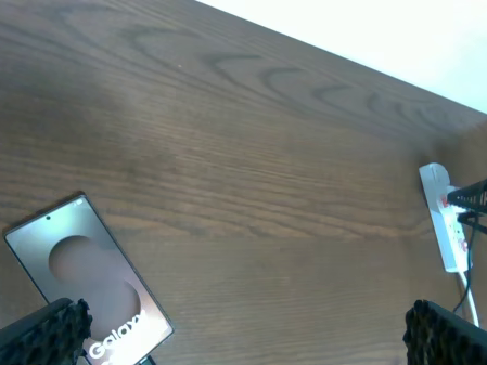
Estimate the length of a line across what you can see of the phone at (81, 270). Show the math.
Physical size ≈ 16.3 cm
Opposite edges: (41, 211), (140, 359)
Apparent size = sqrt((140 - 41)^2 + (359 - 211)^2) = 178 px
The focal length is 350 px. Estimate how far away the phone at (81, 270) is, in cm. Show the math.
Depth = focal length * physical size / apparent size = 350 * 16.3 / 178 = 32.1 cm
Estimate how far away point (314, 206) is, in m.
0.515
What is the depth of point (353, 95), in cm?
65.5
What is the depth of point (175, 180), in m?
0.410
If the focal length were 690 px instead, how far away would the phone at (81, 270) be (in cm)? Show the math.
Depth = focal length * physical size / apparent size = 690 * 16.3 / 178 = 63.2 cm
